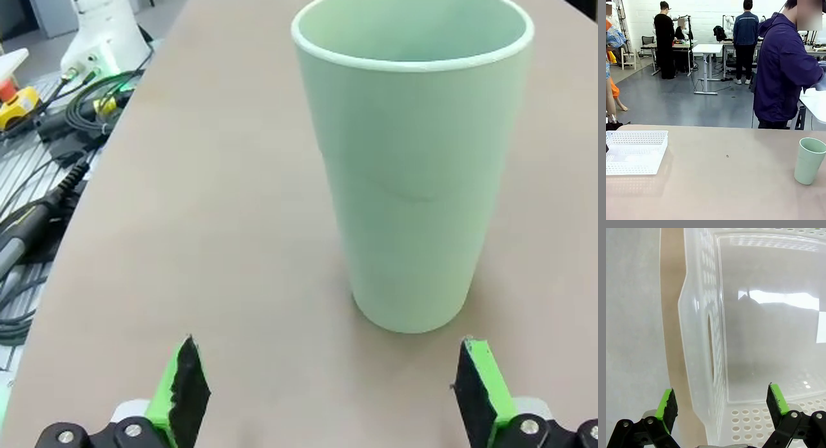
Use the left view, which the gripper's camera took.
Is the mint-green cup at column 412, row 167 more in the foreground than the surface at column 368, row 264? Yep
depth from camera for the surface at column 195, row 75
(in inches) 20.0 in
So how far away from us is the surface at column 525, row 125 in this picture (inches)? 13.9 in
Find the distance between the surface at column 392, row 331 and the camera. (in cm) 24.4 cm
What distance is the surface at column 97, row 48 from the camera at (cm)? 79.4 cm
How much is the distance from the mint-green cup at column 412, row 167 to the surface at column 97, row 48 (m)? 0.835 m
